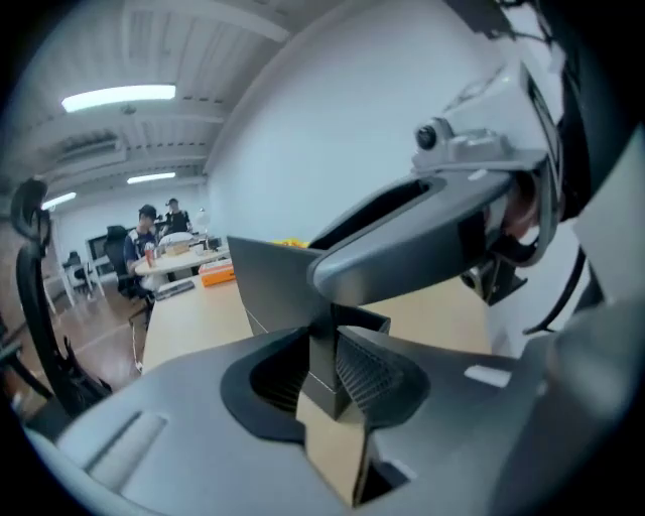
Prompt: Which of point (202, 320) and point (203, 297) is at the greater distance from the camera?
Response: Point (203, 297).

Prompt: Which of point (235, 161) and point (213, 274) is at the greater distance from the camera?
Response: Point (235, 161).

Prompt: Which of point (258, 184) and point (304, 215) is at the greater distance from the camera?
Response: Point (258, 184).

Prompt: I need the actual distance from point (304, 215) to point (258, 184), not the on-screen one.
Response: Roughly 0.90 m.

Prompt: What's the camera's distance to point (313, 227)?
Response: Roughly 1.25 m.

Prompt: Measure point (313, 227) to point (203, 297), straight line.
Response: Roughly 0.96 m.

